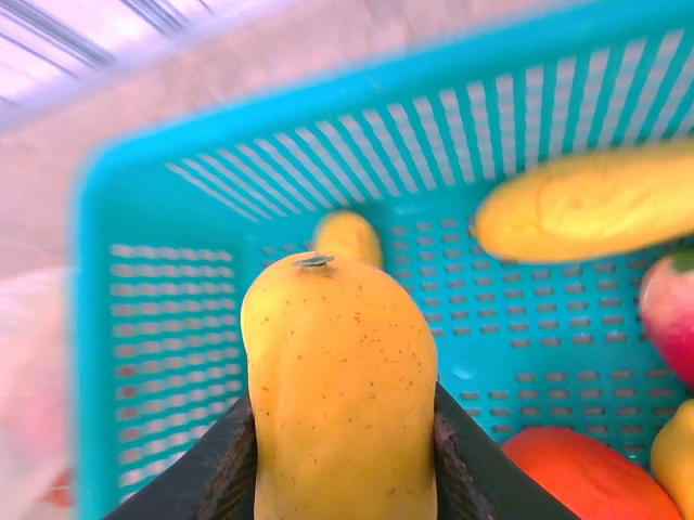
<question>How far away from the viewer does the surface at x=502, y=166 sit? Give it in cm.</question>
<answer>22.1 centimetres</answer>
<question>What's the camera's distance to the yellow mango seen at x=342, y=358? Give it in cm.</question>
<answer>7.6 centimetres</answer>
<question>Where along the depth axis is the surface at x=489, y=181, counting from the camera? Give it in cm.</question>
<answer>23.7 centimetres</answer>
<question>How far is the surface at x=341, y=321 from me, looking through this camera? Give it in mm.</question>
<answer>79 millimetres</answer>
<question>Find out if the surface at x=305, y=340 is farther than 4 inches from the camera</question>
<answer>No</answer>
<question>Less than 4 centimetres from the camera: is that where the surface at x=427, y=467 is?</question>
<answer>No</answer>
